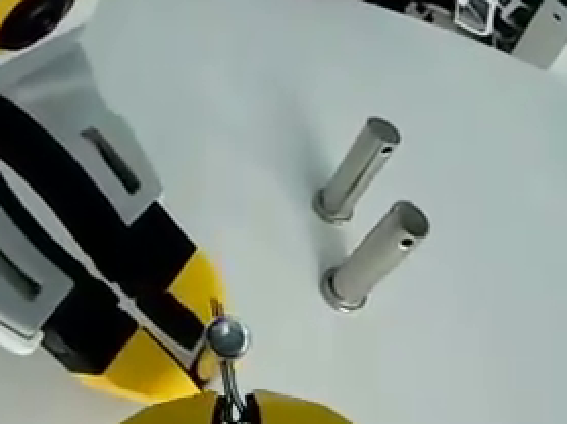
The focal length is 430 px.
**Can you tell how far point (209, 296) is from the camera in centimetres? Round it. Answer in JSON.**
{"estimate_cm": 14}

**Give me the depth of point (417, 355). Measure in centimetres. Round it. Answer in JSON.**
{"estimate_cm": 21}

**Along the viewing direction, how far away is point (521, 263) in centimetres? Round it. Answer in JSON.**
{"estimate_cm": 30}

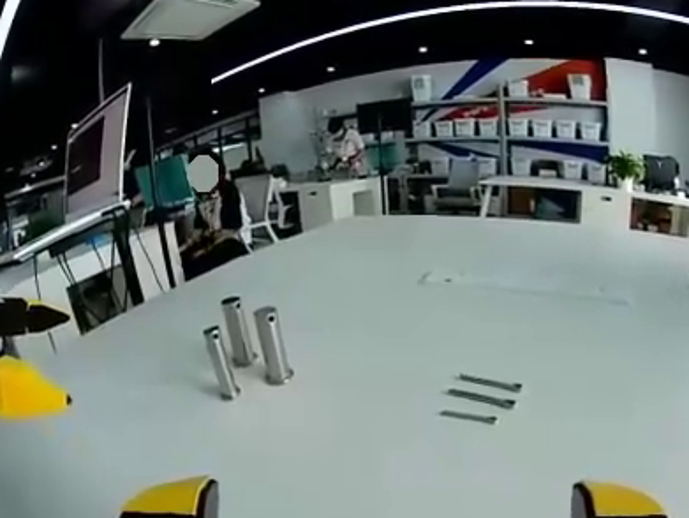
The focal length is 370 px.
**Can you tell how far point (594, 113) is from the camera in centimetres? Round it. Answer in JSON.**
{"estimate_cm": 376}

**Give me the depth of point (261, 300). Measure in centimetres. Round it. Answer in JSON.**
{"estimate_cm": 52}

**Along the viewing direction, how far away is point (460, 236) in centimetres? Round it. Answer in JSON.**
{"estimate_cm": 79}

